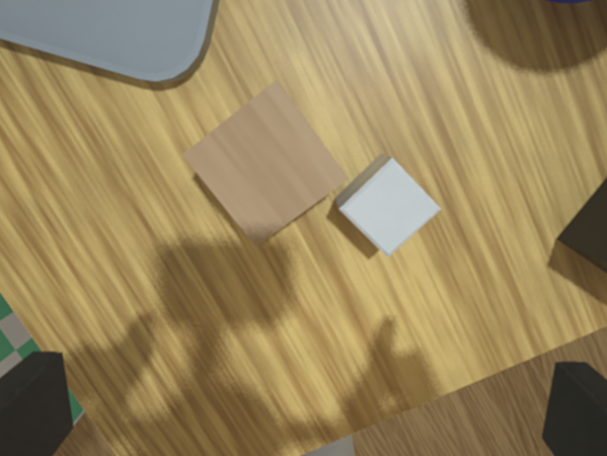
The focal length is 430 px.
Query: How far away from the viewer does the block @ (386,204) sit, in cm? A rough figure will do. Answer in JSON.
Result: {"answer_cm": 18}
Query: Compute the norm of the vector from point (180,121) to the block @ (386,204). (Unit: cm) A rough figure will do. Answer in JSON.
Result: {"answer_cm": 10}
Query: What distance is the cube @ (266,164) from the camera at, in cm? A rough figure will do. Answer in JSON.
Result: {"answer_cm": 16}
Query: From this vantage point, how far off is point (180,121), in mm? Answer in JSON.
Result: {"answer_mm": 200}
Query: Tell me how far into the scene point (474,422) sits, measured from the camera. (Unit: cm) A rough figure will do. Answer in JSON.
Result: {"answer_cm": 105}
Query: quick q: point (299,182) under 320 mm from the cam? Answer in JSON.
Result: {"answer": true}
